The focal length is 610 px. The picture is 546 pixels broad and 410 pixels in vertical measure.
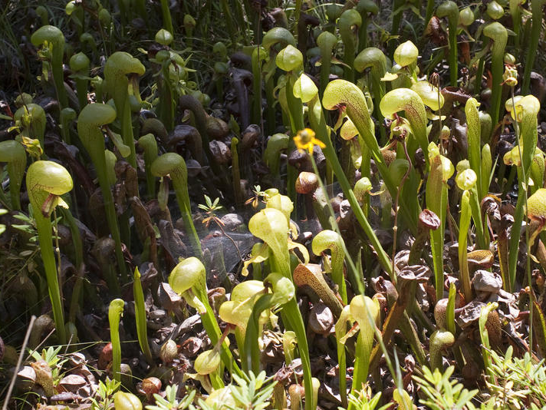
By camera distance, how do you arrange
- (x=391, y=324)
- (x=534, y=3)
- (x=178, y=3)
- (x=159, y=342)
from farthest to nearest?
(x=178, y=3), (x=534, y=3), (x=159, y=342), (x=391, y=324)

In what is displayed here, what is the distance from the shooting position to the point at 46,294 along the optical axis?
1570mm

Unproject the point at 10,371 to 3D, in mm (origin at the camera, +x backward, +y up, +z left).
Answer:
(-1381, -377, 593)

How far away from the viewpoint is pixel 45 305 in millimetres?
1486

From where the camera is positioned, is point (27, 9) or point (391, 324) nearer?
point (391, 324)

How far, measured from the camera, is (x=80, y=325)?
1541 millimetres

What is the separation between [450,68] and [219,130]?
2.66 ft

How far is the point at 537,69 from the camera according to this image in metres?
2.60

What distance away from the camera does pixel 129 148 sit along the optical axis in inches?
60.9

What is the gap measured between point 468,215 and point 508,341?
30 centimetres

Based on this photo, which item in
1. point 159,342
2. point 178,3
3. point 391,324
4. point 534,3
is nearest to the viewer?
point 391,324

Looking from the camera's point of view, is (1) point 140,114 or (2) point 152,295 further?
(1) point 140,114

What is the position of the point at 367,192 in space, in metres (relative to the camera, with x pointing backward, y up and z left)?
(-1.37, 0.03, -0.21)

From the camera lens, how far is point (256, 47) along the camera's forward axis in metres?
2.02

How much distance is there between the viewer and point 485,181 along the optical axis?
1.46 meters

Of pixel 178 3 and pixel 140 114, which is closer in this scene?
pixel 140 114

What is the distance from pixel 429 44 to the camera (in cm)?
279

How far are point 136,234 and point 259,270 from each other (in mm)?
550

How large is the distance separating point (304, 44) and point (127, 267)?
988 mm

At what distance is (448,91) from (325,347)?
71cm

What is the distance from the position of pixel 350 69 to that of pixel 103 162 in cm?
87

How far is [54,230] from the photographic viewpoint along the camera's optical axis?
1402mm

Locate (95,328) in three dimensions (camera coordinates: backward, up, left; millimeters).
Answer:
(-1563, -315, 455)
